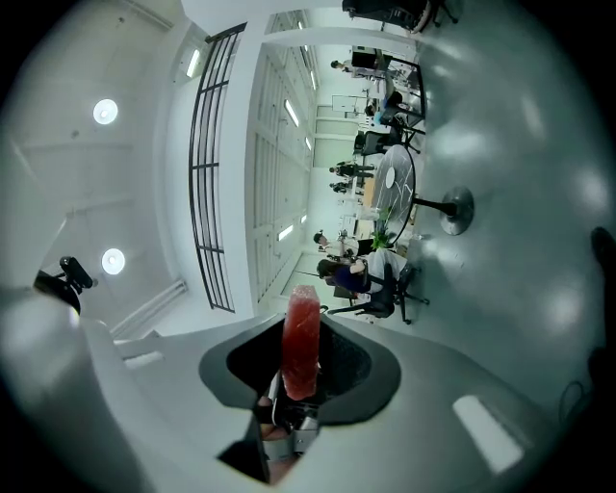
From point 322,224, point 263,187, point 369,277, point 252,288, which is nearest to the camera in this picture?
point 369,277

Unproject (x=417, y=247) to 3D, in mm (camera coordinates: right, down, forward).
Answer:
(1451, 55, 1619)

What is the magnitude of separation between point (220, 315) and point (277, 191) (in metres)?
3.632

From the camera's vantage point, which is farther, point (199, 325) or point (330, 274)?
point (199, 325)

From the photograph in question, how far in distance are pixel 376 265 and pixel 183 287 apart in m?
4.892

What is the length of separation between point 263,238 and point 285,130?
321.7cm

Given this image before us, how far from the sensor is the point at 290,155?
13.603 ft

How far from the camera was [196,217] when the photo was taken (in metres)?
2.501

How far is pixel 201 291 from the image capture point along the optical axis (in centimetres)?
345.9

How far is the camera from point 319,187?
21.424 feet

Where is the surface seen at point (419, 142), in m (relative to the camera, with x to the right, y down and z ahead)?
(2.010, -1.799, 1.867)

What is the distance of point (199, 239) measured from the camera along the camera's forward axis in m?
2.655

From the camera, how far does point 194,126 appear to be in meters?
1.908

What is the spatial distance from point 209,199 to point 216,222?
450mm

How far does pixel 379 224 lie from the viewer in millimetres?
1144

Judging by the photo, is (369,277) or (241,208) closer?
(369,277)

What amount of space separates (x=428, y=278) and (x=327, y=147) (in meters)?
6.629

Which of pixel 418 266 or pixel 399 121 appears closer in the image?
pixel 418 266

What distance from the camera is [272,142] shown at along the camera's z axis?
9.520ft

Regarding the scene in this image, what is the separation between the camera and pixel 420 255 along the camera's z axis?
152.5cm

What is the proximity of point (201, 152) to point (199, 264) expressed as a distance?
7.542 feet

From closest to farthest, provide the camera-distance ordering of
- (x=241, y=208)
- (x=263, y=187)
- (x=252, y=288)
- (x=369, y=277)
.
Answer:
(x=369, y=277), (x=241, y=208), (x=252, y=288), (x=263, y=187)

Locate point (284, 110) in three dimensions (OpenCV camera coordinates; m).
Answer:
(-0.586, -3.732, 3.203)
